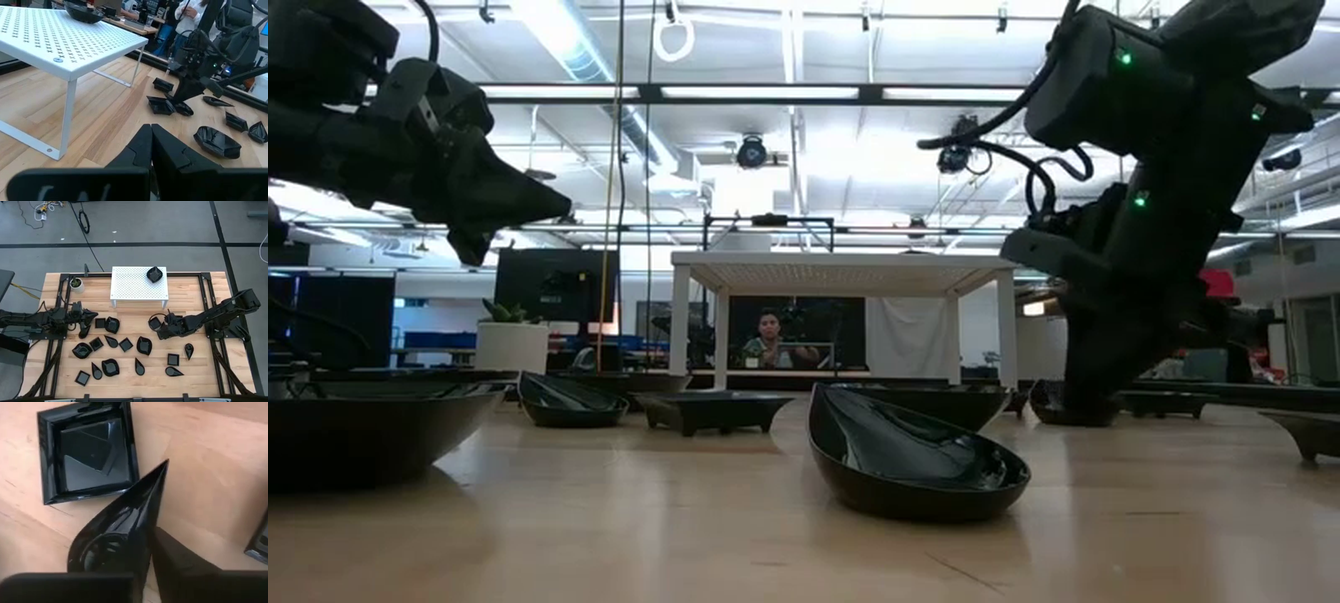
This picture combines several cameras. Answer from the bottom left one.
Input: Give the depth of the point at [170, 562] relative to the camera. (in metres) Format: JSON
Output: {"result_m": 0.072}
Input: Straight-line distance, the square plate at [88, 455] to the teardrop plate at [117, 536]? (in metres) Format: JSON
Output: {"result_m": 0.061}
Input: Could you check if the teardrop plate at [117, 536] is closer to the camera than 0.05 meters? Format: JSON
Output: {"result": false}
